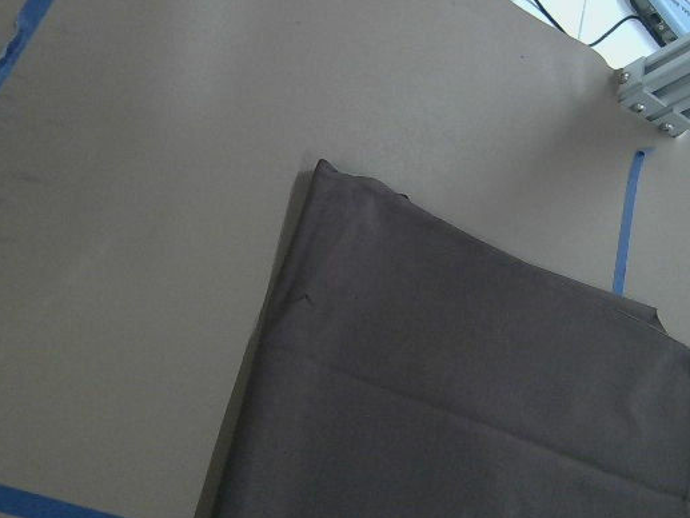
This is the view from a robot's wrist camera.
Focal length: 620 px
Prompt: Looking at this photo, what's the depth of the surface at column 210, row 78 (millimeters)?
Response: 340 mm.

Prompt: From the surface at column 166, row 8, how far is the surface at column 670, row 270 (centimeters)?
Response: About 39.7 cm.

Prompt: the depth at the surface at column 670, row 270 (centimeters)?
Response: The surface at column 670, row 270 sits about 46.8 cm away.

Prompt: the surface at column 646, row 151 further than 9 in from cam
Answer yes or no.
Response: Yes.

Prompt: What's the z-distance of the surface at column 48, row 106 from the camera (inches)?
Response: 11.9 in or so.

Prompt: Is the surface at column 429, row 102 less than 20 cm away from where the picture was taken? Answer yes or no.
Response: No.

